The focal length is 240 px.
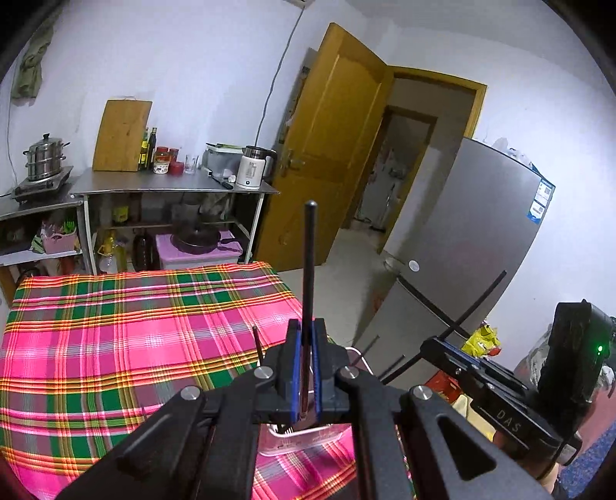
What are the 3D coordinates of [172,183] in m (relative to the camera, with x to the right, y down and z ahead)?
(-0.684, -0.421, 1.042)

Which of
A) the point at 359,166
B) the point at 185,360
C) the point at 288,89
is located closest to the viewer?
the point at 185,360

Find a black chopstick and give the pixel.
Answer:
(309,269)

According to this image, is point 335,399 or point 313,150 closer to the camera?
point 335,399

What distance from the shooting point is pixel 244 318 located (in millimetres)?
491

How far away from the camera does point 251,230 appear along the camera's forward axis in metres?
1.444

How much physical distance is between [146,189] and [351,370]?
46.09 inches

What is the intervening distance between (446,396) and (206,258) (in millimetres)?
1597

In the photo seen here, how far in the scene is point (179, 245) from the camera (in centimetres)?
124.7

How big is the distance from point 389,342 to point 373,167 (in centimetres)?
281.8

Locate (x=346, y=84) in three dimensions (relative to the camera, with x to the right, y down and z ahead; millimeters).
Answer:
(291, -1237, 1260)

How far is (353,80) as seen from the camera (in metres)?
1.265

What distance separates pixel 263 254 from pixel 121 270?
1.030 m

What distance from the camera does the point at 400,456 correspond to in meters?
0.041

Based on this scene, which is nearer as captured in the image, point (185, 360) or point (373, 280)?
point (185, 360)

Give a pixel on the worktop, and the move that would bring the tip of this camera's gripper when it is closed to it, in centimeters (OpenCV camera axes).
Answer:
(116,327), offset (-35.8, 8.5, 20.5)

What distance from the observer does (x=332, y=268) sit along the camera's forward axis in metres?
2.300

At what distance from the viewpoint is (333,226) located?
2.087 metres

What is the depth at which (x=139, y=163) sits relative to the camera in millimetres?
1070
